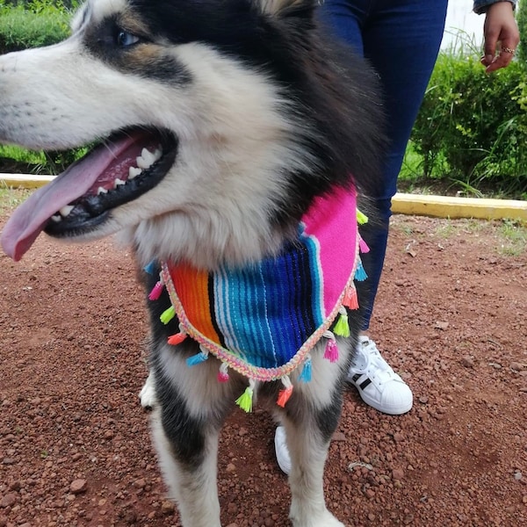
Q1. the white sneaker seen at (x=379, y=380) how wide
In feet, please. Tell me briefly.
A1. About 0.3 feet.

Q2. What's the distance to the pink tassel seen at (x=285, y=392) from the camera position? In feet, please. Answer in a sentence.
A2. I'd say 4.0 feet.

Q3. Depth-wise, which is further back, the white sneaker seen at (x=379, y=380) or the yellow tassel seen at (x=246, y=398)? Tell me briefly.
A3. The white sneaker, by depth.

